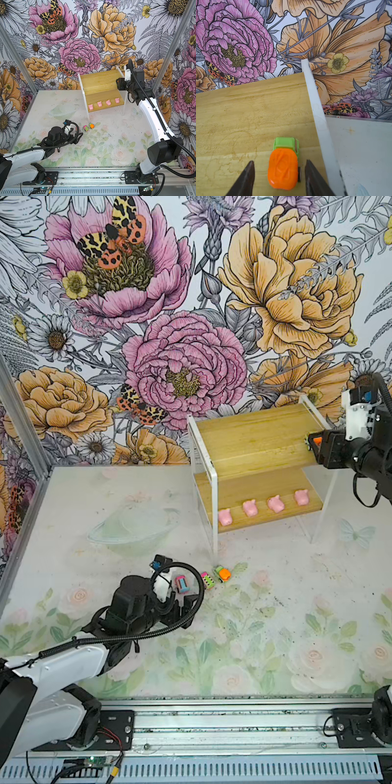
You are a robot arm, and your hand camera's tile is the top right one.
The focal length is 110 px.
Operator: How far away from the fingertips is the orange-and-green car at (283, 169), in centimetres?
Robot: around 0.7 centimetres
